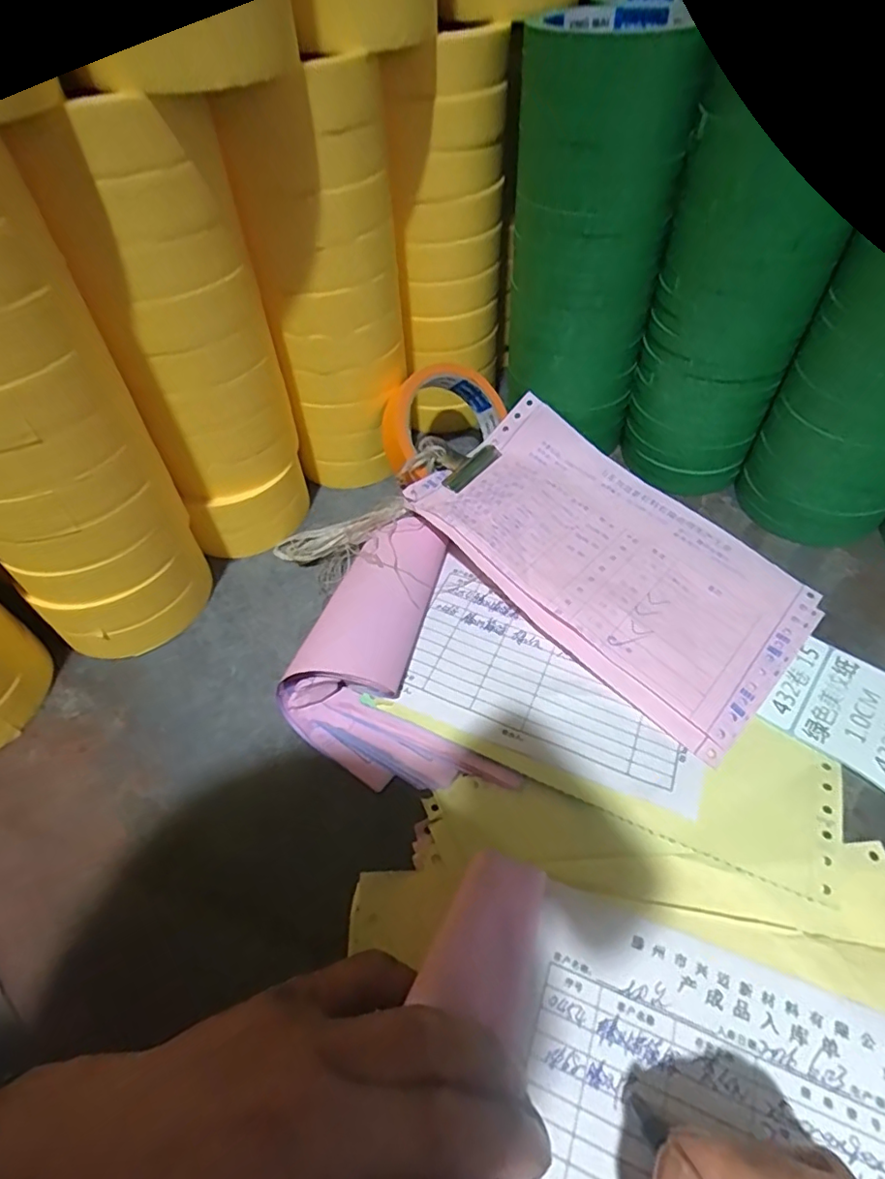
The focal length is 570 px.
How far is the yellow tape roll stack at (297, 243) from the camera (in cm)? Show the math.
Edges: (291, 74), (381, 480)
Real size: about 25.9 cm
Apparent size = sqrt((381 - 291)^2 + (480 - 74)^2) = 416 px
Distance = focal length * real size / apparent size = 570 * 25.9 / 416 = 35.5 cm
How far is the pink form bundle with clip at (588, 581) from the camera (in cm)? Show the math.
Edges: (416, 484), (747, 724)
Real size: about 26.1 cm
Apparent size = sqrt((747 - 416)^2 + (724 - 484)^2) = 409 px
Distance = focal length * real size / apparent size = 570 * 26.1 / 409 = 36.4 cm
